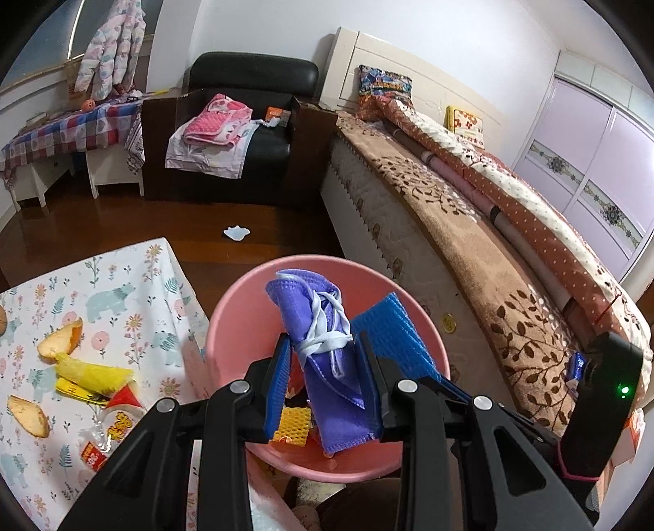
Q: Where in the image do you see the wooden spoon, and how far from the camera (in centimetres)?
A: wooden spoon not visible
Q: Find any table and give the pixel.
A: <135, 294>
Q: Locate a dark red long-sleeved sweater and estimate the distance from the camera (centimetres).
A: no dark red long-sleeved sweater visible
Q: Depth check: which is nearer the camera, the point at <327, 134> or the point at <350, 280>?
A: the point at <350, 280>
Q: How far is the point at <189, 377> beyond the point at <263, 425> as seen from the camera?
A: about 11.9 cm
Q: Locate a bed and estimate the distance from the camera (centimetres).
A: <470, 262>, 43.8 cm
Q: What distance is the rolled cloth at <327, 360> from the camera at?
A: about 11.1 cm
